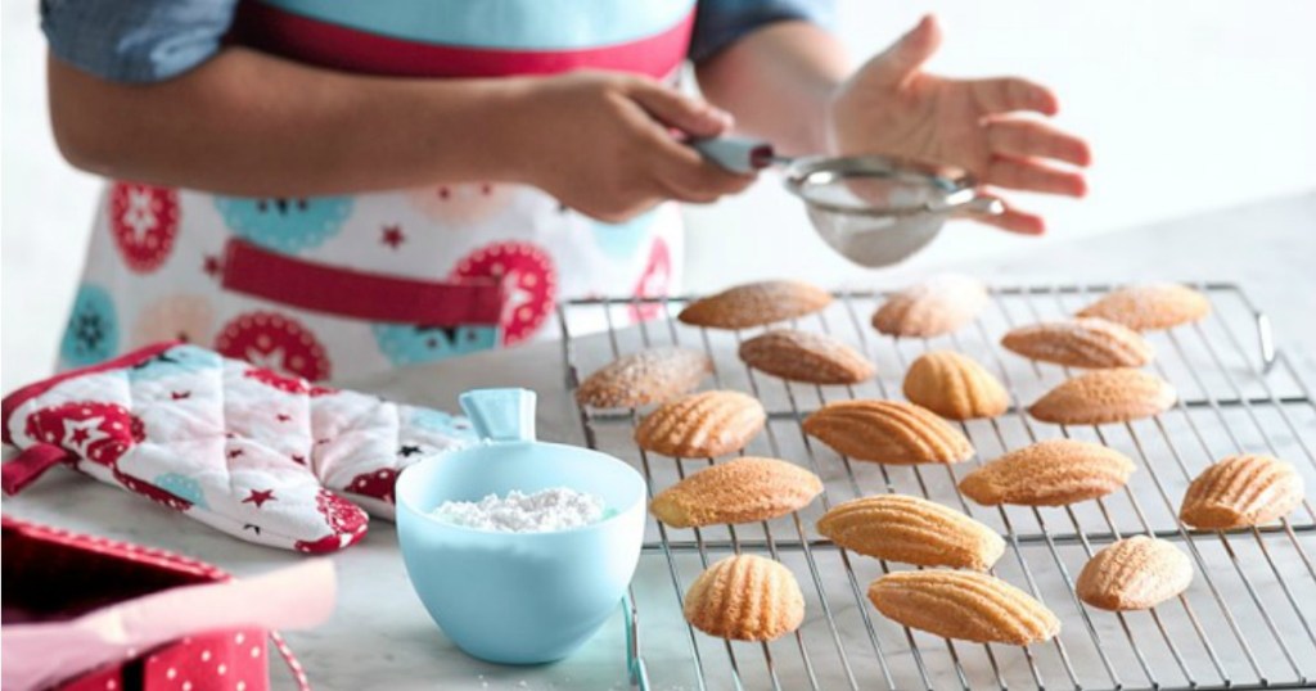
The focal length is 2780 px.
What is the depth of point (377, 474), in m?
1.134
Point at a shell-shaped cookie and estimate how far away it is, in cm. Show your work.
Position in the image: (964, 606)
Edges: (869, 588), (1059, 626)
Span in the image = sqrt((1059 - 869)**2 + (626 - 588)**2) = 194 px
True span ~ 7.2 cm
Distance = focal length * true span / span in the image = 2780 * 7.2 / 194 = 103.2 cm
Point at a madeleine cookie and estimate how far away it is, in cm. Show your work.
Position in the image: (911, 532)
Edges: (819, 519), (1004, 547)
Span in the image = sqrt((1004 - 819)**2 + (547 - 519)**2) = 187 px
True span ~ 7.4 cm
Distance = focal length * true span / span in the image = 2780 * 7.4 / 187 = 110.0 cm
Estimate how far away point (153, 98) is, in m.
1.354
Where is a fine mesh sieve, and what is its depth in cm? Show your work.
Position in the image: (864, 198)
Edges: (693, 145), (1003, 211)
Span in the image = sqrt((1003 - 693)**2 + (211 - 145)**2) = 317 px
True span ~ 14.7 cm
Distance = focal length * true span / span in the image = 2780 * 14.7 / 317 = 128.9 cm
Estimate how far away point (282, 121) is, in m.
1.354
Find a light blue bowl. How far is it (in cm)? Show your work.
Position in the image: (517, 568)
Edges: (481, 391), (551, 659)
Span in the image = sqrt((551 - 481)**2 + (659 - 391)**2) = 277 px
True span ~ 10.2 cm
Distance = focal length * true span / span in the image = 2780 * 10.2 / 277 = 102.4 cm
